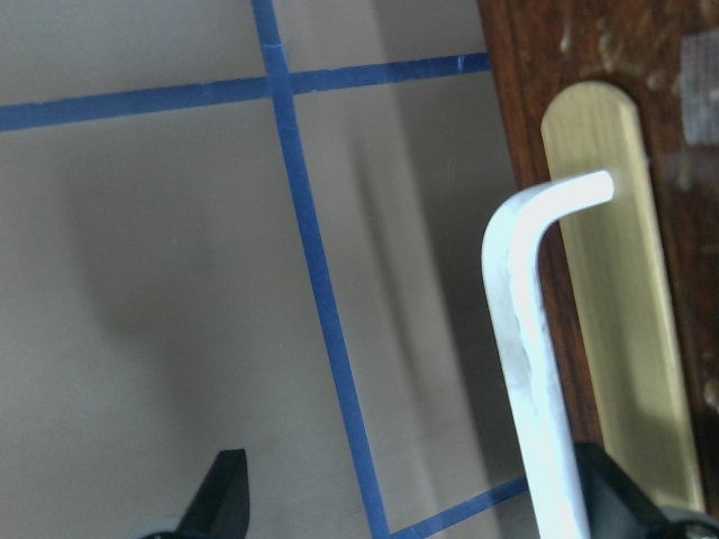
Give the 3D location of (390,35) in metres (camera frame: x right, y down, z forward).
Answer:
(0.014, -0.121, 0.266)

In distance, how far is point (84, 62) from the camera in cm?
21.9

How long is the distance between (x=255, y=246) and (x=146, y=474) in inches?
4.47

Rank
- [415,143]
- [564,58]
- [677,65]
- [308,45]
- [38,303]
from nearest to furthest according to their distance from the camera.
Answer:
[677,65]
[564,58]
[38,303]
[308,45]
[415,143]

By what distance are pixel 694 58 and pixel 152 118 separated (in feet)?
0.664

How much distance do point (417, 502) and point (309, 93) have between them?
0.723ft

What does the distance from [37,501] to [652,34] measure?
0.891 ft

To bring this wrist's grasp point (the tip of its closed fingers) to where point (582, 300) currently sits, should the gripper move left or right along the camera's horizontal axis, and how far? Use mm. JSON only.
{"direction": "right", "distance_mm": 50}

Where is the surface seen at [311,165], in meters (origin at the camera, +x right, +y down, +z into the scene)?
(-0.025, -0.052, 0.254)

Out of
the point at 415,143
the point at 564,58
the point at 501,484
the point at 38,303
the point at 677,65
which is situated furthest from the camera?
the point at 501,484

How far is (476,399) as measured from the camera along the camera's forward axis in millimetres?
292

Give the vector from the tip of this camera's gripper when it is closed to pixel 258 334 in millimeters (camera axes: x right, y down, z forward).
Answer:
(-62, -28, 88)

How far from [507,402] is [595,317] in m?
0.168

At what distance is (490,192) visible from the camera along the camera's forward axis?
29.0cm

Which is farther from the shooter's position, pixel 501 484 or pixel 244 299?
pixel 501 484

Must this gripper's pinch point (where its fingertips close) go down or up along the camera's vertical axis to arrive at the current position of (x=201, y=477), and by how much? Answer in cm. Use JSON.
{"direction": "down", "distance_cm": 3.8}

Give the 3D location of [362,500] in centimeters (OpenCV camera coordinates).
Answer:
(0.0, 11.9, 27.0)

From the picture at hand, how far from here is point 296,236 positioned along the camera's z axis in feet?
0.829

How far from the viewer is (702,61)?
0.110m

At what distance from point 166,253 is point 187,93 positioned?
7.2 cm

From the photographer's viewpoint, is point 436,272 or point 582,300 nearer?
point 582,300

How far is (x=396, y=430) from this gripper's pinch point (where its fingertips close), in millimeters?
118

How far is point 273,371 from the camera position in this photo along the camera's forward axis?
0.824 feet

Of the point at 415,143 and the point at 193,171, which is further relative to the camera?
the point at 415,143

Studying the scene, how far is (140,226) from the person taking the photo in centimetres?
22.9

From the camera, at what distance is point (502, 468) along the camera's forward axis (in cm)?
30.0

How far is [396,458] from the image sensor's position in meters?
0.276
